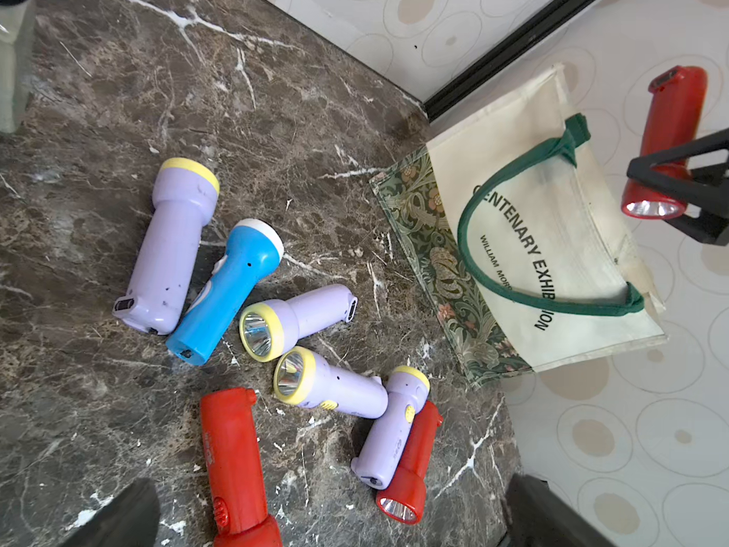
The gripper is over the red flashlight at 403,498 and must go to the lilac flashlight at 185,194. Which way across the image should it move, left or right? Left.
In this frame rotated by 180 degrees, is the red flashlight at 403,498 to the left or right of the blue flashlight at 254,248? Left.
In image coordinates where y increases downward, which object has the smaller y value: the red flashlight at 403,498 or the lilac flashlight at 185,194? The lilac flashlight.
